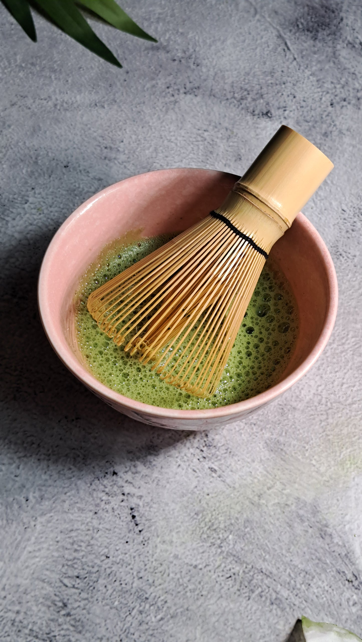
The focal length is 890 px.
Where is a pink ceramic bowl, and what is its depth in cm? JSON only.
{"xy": [161, 218], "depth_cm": 37.6}
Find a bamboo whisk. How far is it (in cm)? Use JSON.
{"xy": [209, 270], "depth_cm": 33.8}
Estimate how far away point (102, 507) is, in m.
0.365
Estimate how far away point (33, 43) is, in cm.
45.0
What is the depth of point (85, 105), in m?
0.439
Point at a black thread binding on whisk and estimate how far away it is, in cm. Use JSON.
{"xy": [239, 233], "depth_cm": 34.0}
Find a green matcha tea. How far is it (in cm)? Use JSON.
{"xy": [245, 354], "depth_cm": 36.0}
